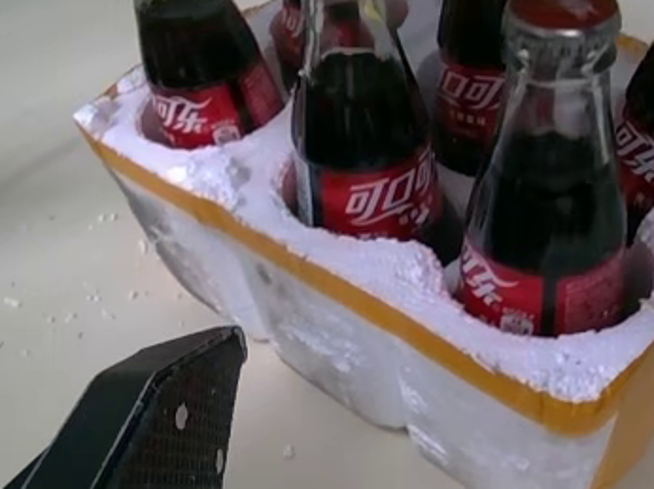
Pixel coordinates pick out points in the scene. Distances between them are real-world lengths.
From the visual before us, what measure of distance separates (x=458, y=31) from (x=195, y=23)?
0.11 metres

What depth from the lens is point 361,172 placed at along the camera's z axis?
244mm

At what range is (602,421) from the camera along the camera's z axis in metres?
0.20

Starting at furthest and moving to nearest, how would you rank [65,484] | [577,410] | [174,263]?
[174,263], [577,410], [65,484]

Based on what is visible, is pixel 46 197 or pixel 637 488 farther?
pixel 46 197

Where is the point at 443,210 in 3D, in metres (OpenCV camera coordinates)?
(0.042, -0.012, 0.266)

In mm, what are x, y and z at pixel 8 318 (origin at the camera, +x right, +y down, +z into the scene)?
(-161, 38, 392)

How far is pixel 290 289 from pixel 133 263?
0.543ft

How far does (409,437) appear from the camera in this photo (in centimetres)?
29.5

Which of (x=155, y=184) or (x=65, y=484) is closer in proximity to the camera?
(x=65, y=484)

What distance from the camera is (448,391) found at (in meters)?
0.23

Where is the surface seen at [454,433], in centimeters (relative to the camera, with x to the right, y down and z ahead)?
(4.3, 6.4, 24.6)

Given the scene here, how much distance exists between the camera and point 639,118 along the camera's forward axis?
0.24 meters

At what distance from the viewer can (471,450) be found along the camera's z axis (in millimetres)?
245

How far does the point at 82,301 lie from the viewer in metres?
0.39

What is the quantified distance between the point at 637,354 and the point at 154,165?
0.19 meters

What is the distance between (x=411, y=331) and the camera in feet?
0.73

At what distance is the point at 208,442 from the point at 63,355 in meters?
0.30

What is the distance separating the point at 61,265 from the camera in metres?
0.42

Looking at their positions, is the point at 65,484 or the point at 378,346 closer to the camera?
the point at 65,484

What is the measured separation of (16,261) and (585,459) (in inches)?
12.94

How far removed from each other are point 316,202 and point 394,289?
1.89 inches

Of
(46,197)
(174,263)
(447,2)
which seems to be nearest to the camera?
(447,2)
